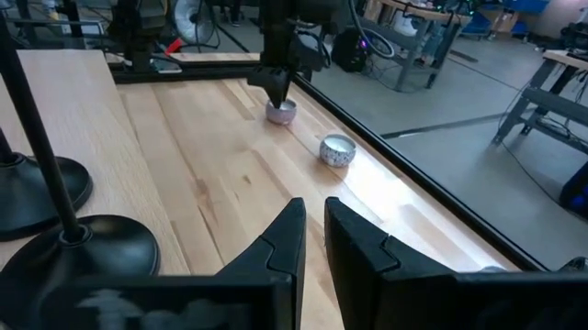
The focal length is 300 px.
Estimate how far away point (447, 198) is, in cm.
48.7
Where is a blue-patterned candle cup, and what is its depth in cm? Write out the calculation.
Location: (337, 146)
Opposite edges: (319, 147), (355, 154)
Apparent span = √((355 - 319)² + (154 - 147)²) = 37 px
Real span ≈ 6.1 cm
Distance = focal length × real span / apparent span = 300 × 6.1 / 37 = 49.5 cm
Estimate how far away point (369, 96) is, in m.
3.073
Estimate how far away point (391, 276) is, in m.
0.057
